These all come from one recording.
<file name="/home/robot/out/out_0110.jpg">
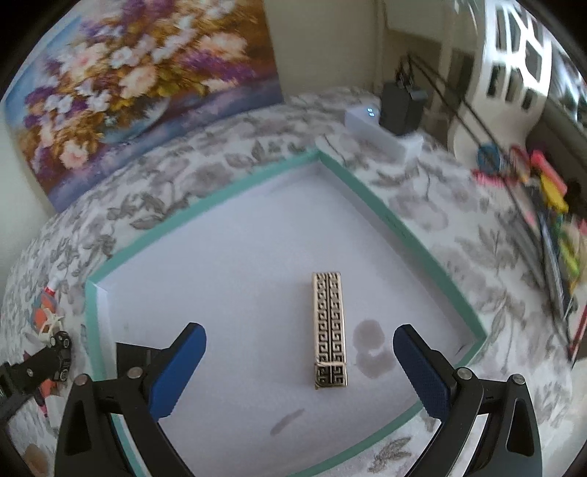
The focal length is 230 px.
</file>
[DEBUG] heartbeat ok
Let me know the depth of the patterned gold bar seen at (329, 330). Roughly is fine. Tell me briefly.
14cm.
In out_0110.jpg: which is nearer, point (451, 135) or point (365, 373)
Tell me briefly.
It's point (365, 373).
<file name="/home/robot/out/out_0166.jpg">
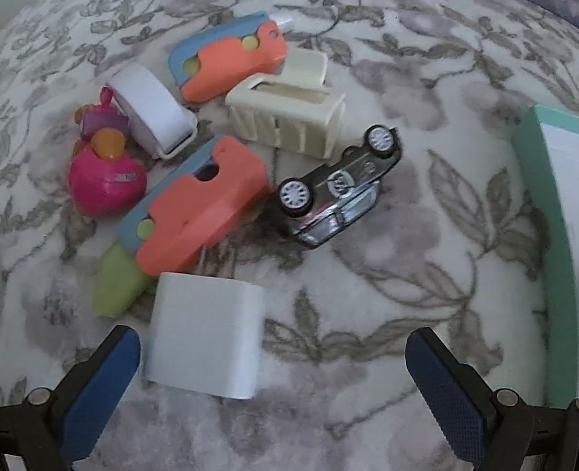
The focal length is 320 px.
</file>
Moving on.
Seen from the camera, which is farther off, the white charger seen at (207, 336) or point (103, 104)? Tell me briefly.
Point (103, 104), it's more distant.
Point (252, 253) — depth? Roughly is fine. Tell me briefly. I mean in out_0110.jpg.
The depth is 19cm.
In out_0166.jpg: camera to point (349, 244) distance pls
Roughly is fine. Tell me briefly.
The camera is 14cm from point (349, 244).
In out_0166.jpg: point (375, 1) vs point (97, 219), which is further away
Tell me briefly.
It's point (375, 1).
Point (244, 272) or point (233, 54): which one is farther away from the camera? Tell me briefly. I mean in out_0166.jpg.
Farther: point (233, 54)
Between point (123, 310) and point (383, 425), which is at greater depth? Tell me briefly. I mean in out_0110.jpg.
Point (123, 310).
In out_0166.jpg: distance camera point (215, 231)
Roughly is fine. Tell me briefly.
Approximately 13cm.
